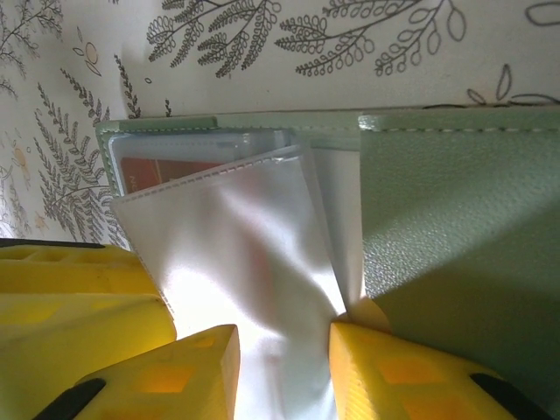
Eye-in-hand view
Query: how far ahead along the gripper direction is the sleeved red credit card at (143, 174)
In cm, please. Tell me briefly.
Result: Approx. 4.5 centimetres.
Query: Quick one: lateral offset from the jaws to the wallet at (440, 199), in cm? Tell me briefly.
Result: 2.9 centimetres right to line up with the wallet at (440, 199).
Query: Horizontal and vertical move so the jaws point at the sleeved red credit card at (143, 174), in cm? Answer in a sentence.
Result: That's 5.0 centimetres left and 3.2 centimetres up.
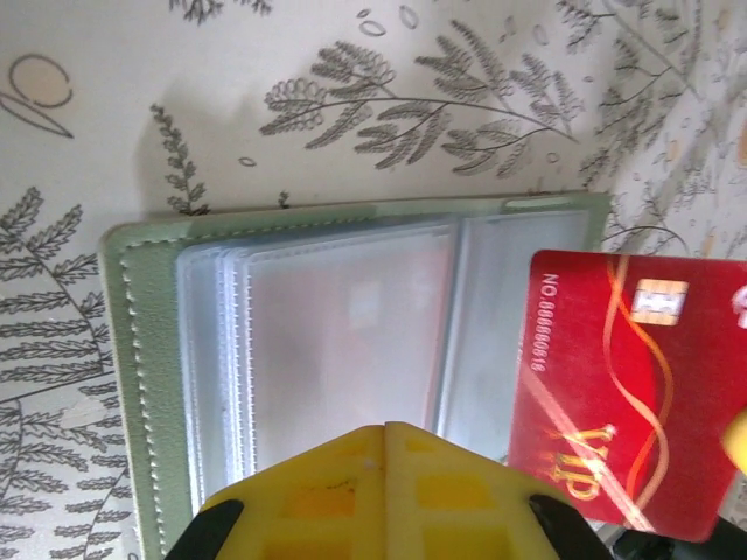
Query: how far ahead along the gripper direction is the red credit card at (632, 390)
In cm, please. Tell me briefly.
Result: Approx. 1.2 centimetres.
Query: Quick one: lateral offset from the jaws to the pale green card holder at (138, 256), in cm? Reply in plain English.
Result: 4.4 centimetres left to line up with the pale green card holder at (138, 256).
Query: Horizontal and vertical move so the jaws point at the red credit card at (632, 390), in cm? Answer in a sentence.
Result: That's 5.6 centimetres right and 0.5 centimetres up.
